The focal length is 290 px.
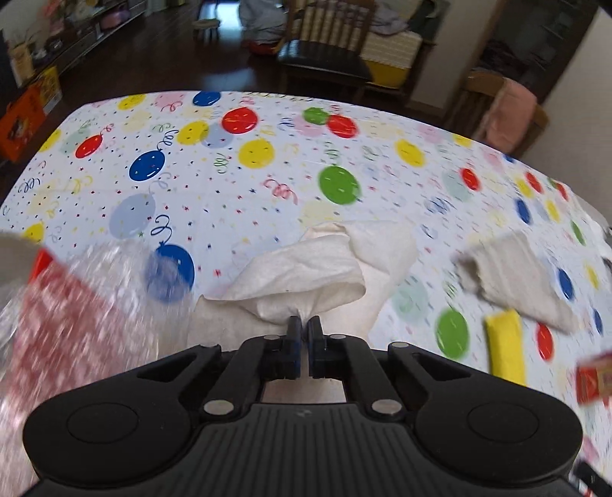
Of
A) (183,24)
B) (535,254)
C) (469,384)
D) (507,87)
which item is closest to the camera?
(469,384)

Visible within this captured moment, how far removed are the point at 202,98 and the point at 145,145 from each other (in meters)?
0.108

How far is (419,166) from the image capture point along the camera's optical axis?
0.322 metres

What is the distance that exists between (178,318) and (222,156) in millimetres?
170

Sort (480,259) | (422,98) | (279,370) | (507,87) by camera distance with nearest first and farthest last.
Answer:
(279,370)
(480,259)
(507,87)
(422,98)

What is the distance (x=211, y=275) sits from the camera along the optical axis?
0.708ft

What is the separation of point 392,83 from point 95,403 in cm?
188.5

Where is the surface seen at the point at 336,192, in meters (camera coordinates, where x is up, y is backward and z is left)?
(0.062, -0.277, -0.032)

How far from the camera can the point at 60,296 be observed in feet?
0.352

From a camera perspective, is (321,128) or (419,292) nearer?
(419,292)

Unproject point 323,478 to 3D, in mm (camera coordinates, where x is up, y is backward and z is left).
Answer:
(-38, -38, -3)

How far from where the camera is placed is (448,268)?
0.257m

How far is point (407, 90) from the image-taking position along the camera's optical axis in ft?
5.132

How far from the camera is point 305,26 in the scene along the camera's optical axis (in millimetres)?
1147

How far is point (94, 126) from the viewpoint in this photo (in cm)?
27.9

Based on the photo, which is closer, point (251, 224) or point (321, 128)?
point (251, 224)

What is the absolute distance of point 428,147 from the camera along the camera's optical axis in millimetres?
347

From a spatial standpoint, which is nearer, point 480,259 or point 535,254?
point 480,259

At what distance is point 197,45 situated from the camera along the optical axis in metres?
1.887

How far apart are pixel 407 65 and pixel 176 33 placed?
7.509 feet

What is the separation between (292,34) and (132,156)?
1.448 metres

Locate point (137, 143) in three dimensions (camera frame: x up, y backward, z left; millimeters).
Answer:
(128, -272, 190)

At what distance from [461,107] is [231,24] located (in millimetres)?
2777
